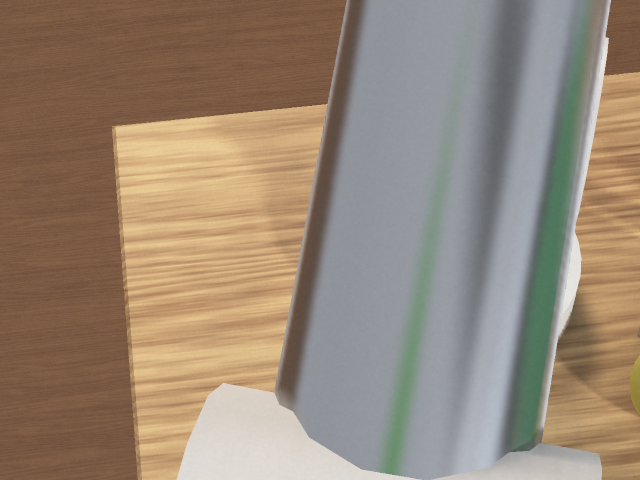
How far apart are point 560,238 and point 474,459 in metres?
0.05

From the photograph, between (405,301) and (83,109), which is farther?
(83,109)

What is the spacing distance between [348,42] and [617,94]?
19.76 inches

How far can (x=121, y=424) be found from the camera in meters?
1.81

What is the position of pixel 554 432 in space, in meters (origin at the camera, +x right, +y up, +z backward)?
(0.105, -0.086, -0.743)

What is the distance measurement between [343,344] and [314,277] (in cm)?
1.9

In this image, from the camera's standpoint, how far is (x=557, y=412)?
2.457 feet

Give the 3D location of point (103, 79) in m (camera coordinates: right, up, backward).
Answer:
(-0.271, 0.201, -2.074)

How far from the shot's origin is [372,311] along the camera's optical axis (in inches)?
13.59

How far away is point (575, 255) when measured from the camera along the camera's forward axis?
29.72 inches

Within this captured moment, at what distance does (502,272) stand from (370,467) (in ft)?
0.16

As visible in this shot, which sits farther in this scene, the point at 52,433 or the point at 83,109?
the point at 83,109

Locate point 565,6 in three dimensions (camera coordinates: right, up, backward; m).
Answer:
(0.053, 0.051, -0.360)

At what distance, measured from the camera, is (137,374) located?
2.494 feet

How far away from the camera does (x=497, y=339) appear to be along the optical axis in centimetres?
34.6

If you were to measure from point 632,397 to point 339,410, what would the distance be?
0.41 meters

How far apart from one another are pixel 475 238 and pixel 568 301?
40.7cm

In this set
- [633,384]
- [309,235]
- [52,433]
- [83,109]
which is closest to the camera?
[309,235]

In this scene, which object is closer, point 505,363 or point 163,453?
point 505,363

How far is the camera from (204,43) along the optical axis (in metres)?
2.11

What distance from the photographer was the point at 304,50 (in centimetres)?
209.9

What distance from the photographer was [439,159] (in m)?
0.35

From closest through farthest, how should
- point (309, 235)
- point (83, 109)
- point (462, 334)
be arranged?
point (462, 334) < point (309, 235) < point (83, 109)
